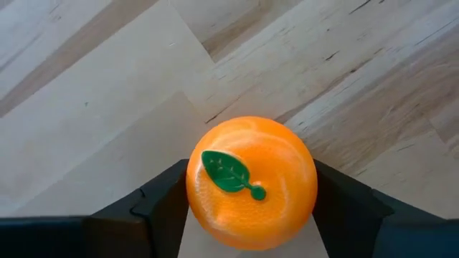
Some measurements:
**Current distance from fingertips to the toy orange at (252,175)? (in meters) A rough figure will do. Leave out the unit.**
0.03

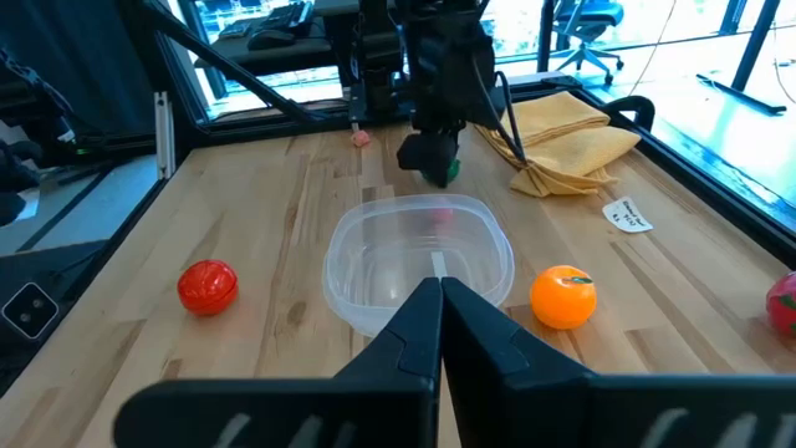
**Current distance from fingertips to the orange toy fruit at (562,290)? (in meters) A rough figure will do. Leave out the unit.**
0.25

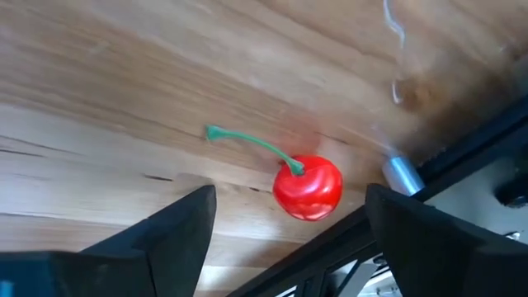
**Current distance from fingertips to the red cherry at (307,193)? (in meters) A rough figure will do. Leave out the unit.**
0.01

